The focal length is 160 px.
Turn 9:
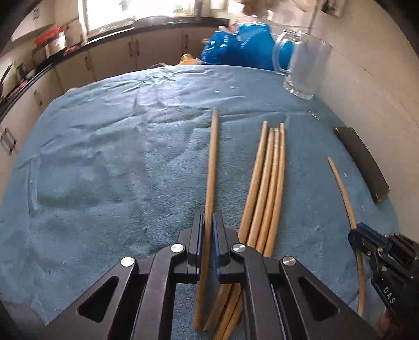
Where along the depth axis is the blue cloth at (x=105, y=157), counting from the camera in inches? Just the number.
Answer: 5.9
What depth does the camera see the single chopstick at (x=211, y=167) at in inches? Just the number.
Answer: 5.9
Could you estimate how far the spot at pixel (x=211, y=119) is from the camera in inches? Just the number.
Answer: 7.7
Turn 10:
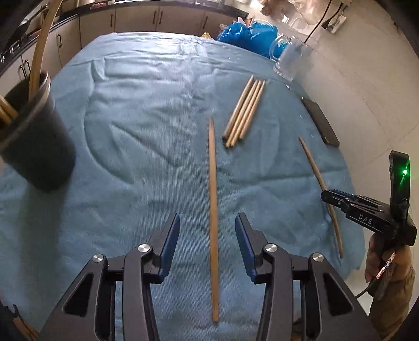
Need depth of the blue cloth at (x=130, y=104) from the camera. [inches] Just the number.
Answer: 7.5
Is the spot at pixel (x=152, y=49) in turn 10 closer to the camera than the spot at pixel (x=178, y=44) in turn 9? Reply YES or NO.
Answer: YES
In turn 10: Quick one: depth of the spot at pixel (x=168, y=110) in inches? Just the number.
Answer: 8.0
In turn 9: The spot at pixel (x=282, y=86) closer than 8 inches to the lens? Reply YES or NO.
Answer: NO
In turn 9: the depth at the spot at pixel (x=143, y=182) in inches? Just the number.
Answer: 5.4
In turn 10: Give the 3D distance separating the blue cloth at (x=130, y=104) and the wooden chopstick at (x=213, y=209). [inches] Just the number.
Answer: 6.9
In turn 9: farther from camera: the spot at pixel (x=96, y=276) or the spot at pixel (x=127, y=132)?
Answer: spot at pixel (x=127, y=132)
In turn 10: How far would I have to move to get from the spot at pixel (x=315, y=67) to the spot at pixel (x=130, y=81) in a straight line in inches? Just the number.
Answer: 27.1
